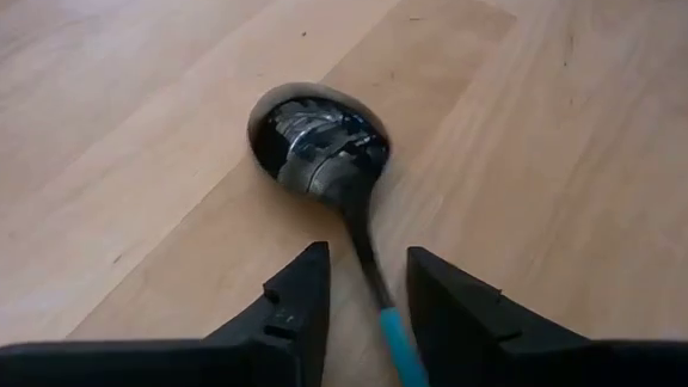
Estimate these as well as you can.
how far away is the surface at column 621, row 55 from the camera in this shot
16.0 cm
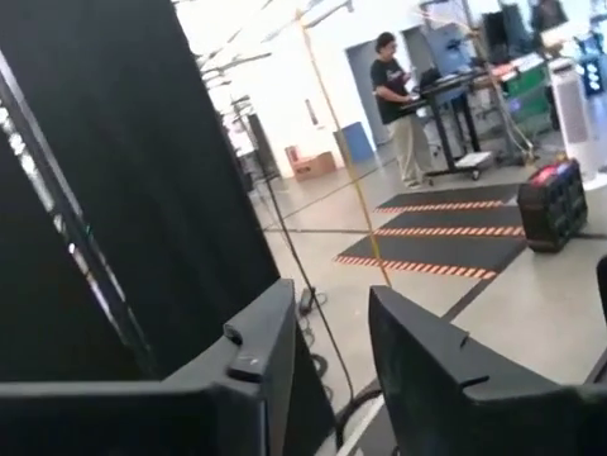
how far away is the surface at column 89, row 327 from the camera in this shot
100.1 cm
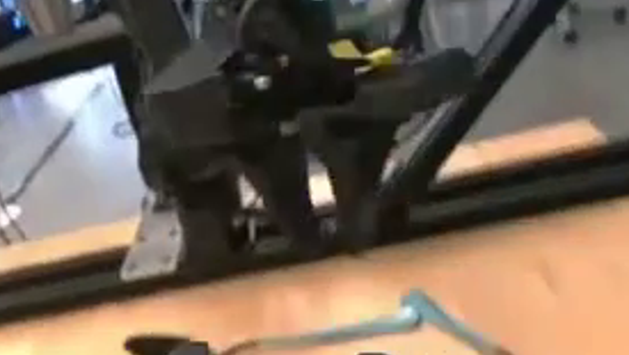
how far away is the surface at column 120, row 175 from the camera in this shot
346.0 cm
